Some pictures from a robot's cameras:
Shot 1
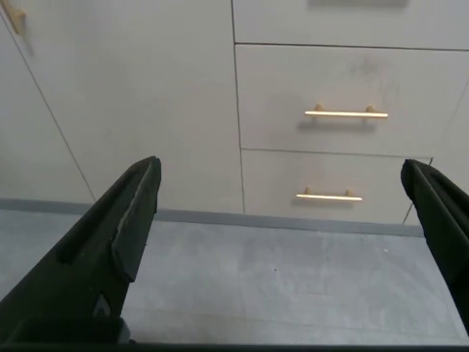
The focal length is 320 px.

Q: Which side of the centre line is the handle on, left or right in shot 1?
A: right
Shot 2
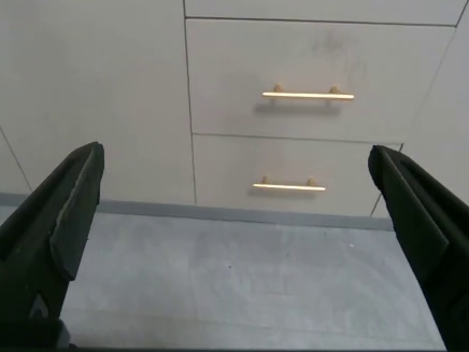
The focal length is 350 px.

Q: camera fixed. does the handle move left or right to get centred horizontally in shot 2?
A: left
